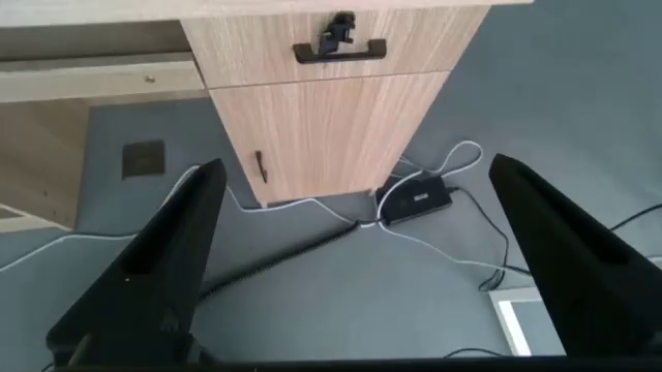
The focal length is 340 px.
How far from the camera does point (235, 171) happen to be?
2.885 ft

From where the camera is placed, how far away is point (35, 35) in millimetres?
311
